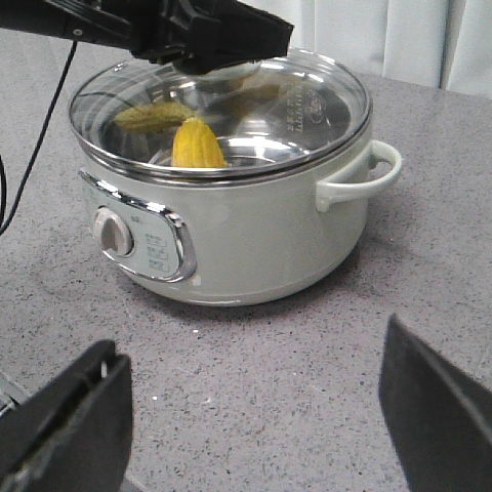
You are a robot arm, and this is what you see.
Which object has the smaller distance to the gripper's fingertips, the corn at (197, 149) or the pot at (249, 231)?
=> the pot
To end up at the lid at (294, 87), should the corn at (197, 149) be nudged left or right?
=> right
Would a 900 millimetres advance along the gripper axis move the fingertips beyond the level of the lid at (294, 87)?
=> yes
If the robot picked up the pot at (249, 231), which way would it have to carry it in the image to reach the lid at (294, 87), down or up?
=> up
